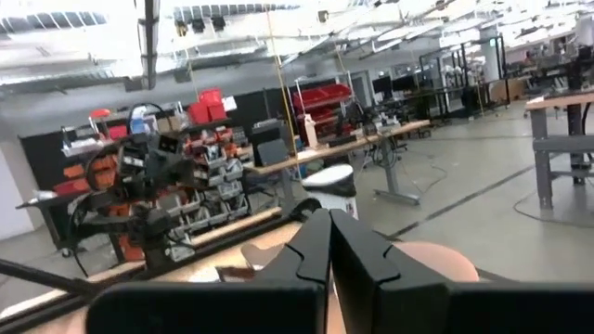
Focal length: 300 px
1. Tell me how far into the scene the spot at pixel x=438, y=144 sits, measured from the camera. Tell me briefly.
Looking through the camera, the spot at pixel x=438, y=144 is about 204 inches away.
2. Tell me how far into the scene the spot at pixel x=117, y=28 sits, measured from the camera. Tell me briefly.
Looking through the camera, the spot at pixel x=117, y=28 is about 143 inches away.
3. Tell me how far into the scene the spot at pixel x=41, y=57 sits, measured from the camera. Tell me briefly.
Looking through the camera, the spot at pixel x=41, y=57 is about 149 inches away.
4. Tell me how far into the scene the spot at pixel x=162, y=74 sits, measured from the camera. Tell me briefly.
Looking through the camera, the spot at pixel x=162, y=74 is about 187 inches away.
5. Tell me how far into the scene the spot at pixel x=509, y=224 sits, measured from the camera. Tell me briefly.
Looking through the camera, the spot at pixel x=509, y=224 is about 88 inches away.
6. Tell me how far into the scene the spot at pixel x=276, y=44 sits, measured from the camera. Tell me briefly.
Looking through the camera, the spot at pixel x=276, y=44 is about 194 inches away.
